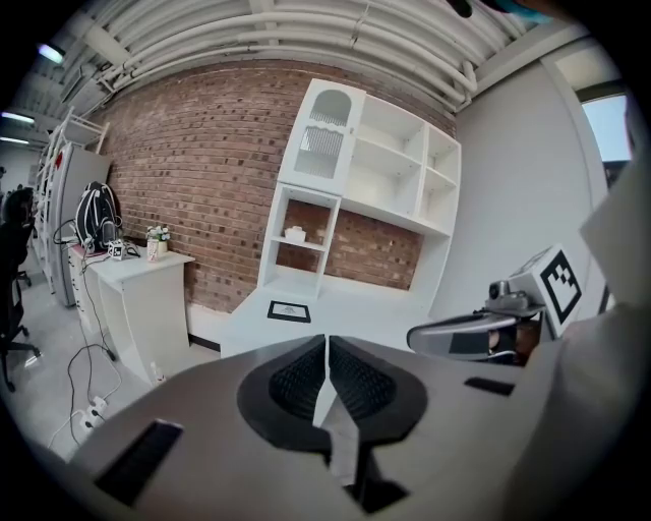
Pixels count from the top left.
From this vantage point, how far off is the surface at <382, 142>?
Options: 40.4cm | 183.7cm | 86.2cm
86.2cm

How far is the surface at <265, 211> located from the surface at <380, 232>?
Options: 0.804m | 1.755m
0.804m

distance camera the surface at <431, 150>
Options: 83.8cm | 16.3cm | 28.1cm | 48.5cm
83.8cm

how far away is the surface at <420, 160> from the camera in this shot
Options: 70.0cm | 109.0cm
70.0cm

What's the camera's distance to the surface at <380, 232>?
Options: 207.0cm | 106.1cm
106.1cm

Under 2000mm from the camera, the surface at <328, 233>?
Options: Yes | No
Yes

